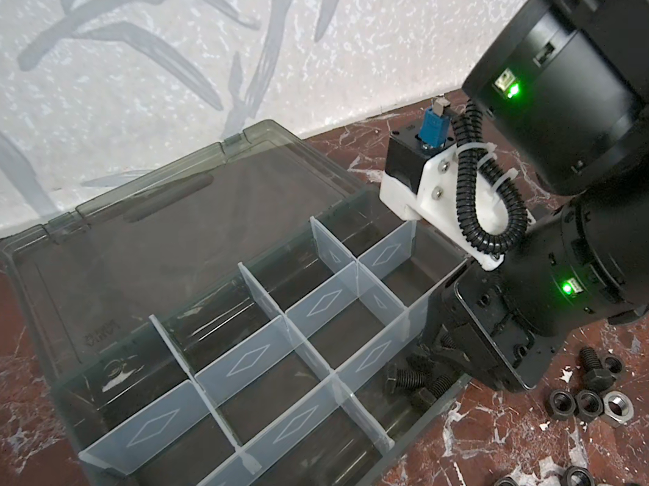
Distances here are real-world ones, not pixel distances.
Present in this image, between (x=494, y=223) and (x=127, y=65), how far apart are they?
16.37 inches

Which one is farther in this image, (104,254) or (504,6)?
(504,6)

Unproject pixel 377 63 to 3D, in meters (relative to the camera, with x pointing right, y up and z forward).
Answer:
(0.076, 0.224, 0.567)

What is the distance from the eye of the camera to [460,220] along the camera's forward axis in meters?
0.198

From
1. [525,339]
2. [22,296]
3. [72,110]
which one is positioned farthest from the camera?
[72,110]

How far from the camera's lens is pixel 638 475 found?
258mm

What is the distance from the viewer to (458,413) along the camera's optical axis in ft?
1.019

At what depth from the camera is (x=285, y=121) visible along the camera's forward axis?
1.872 ft

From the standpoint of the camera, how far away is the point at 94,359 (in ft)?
1.103

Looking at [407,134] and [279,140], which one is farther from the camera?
[279,140]

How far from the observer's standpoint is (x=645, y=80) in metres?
0.114

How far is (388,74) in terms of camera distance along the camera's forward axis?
58.2 cm

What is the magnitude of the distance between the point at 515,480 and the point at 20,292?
0.453 m

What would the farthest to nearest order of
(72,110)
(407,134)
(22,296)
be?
(72,110)
(22,296)
(407,134)

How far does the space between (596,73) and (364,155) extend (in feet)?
1.316

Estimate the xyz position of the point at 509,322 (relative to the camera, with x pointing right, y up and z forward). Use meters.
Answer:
(0.097, -0.039, 0.198)

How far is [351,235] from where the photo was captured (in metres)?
0.432

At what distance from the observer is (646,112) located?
4.62 inches

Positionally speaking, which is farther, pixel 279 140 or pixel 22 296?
pixel 279 140

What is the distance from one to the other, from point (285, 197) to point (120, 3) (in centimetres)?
21.4

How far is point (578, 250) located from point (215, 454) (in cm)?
28.7

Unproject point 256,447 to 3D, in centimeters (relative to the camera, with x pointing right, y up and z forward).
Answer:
(-4.2, -12.5, 27.3)

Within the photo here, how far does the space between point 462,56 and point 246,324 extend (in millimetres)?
486
